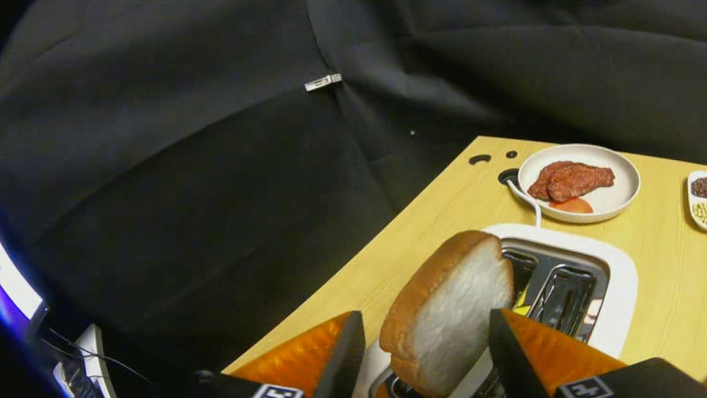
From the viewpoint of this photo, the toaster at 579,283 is 14 centimeters away.
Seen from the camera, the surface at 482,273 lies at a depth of 13 centimeters.
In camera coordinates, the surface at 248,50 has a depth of 63 centimeters.
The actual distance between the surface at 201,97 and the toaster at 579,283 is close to 72 centimeters.
